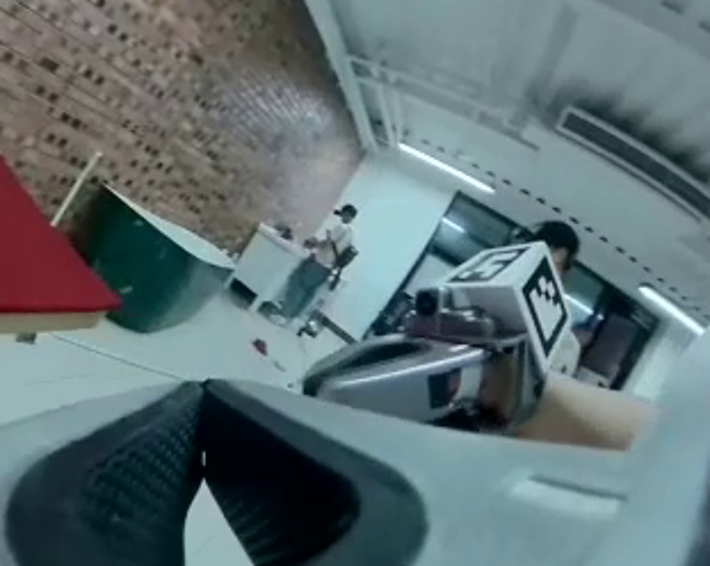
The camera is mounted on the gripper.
The point at (23, 281) and the point at (234, 140): how much farther off is the second one?
A. 10.9 feet
B. 18.3 feet
C. 30.9 feet
D. 6.4 feet
-> D
Checking: how far is the point at (199, 539) from my camera right now?
A. 12.0 feet
B. 3.4 feet
C. 5.2 feet
D. 7.9 feet
-> B
Give me the depth of the point at (265, 306).
A. 11.5 feet
B. 23.5 feet
-> A
How much distance lies between the point at (234, 140) and the point at (108, 364), point to point?
A. 15.4 feet
B. 9.4 feet
C. 5.8 feet
D. 25.0 feet
-> C
Report the depth value at the point at (165, 268).
A. 2.5 feet
B. 1.2 feet
C. 9.9 feet
D. 5.0 feet
-> D
depth from camera for the point at (350, 62)
A. 10.1 feet
B. 4.9 feet
C. 2.3 feet
D. 21.0 feet
-> A
depth from camera for the point at (108, 364)
A. 8.3 feet
B. 2.2 feet
C. 4.2 feet
-> C
